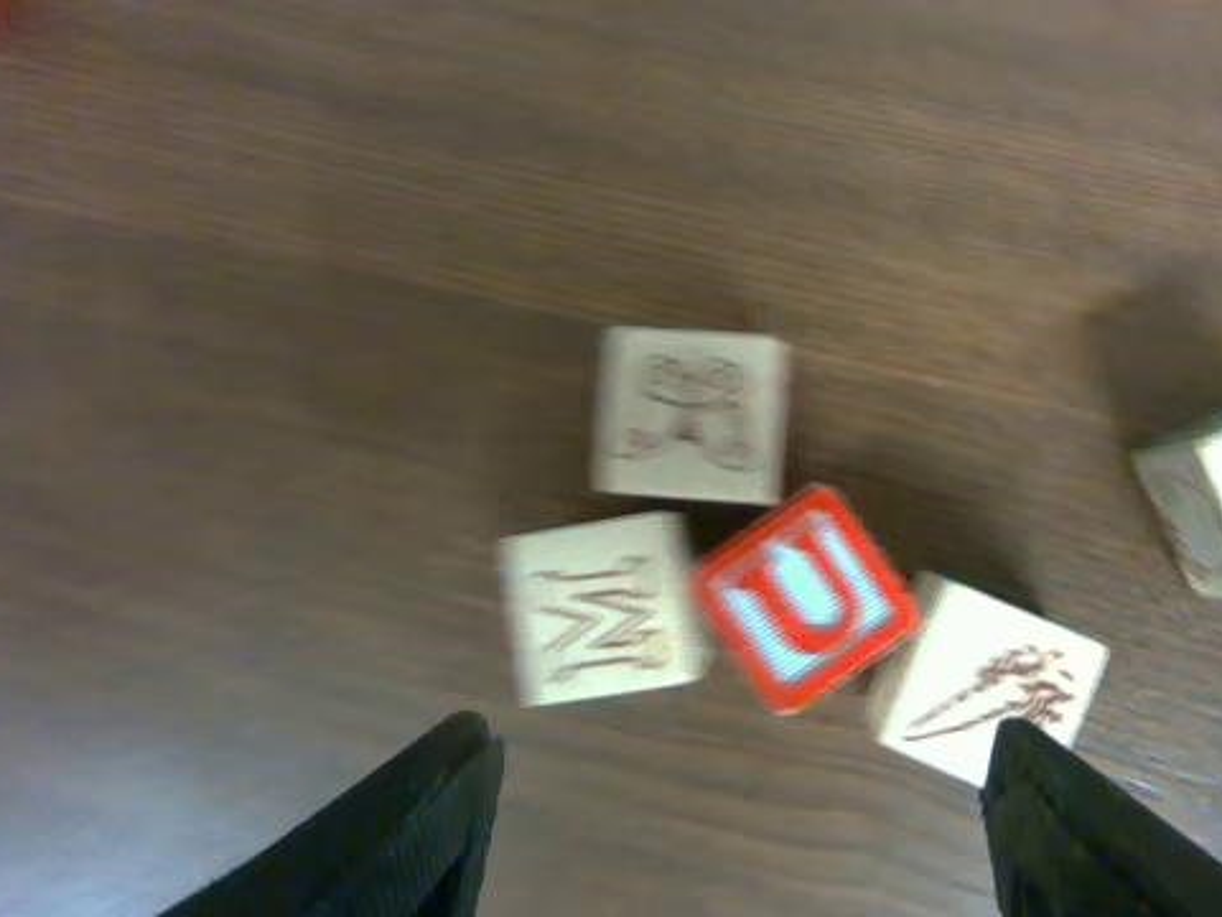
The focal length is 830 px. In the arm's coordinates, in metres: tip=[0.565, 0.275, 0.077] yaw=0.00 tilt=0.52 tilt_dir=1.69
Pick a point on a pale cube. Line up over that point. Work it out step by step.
Pale cube: pixel (609, 638)
Where the gripper would land: (754, 684)
Error right in the image ≈ -0.026 m
Error up in the image ≈ 0.008 m
Image right, in the arm's axes = (cos(yaw), sin(yaw)) = (cos(0.00), sin(0.00)) = (1.000, 0.000)
Image up, in the arm's axes = (-sin(yaw), cos(yaw)) = (0.000, 1.000)
Move = error right * image right + error up * image up = -0.026 * (1.000, 0.000) + 0.008 * (0.000, 1.000) = (-0.026, 0.008) m
Target = tip + move = (0.565, 0.275) + (-0.026, 0.008) = (0.539, 0.283) m
Length of the move = sqrt((-0.026)^2 + 0.008^2) = 0.027 m
Already lined up (within 0.02 m)? 0.027 >= 0.02, so no
